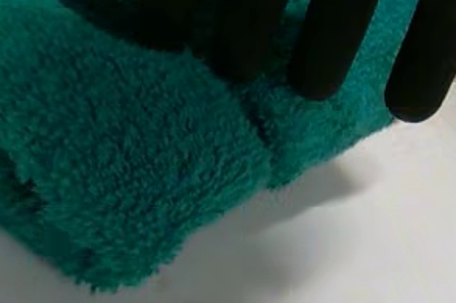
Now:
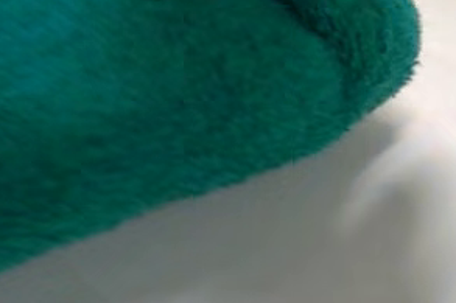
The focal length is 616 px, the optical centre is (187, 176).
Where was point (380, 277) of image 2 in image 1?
[275, 269]
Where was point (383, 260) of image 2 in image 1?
[280, 255]
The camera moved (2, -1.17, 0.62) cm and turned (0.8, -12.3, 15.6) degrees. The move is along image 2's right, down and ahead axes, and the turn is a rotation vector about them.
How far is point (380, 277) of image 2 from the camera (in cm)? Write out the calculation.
In image 1: (275, 269)
Lens distortion: small
Without the rotation = (275, 269) rotated by (-0.8, 12.3, -15.6) degrees = (440, 236)
Shift in x = 440 - 380 = 60 px
Pixels from centre = 440 - 187 = 253 px
Depth = (focal length × move right - pixels from centre × move ahead) / shift = (616 × 2 - 253 × 0.62) / 60 = (1232 - 156.86) / 60 = 1075.14 / 60 = 17.9 cm
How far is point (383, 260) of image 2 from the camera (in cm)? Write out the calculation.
In image 1: (280, 255)
Lens distortion: small
Without the rotation = (280, 255) rotated by (-0.8, 12.3, -15.6) degrees = (441, 220)
Shift in x = 441 - 383 = 58 px
Pixels from centre = 441 - 187 = 254 px
Depth = (focal length × move right - pixels from centre × move ahead) / shift = (616 × 2 - 254 × 0.62) / 58 = (1232 - 157.48) / 58 = 1074.52 / 58 = 18.5 cm
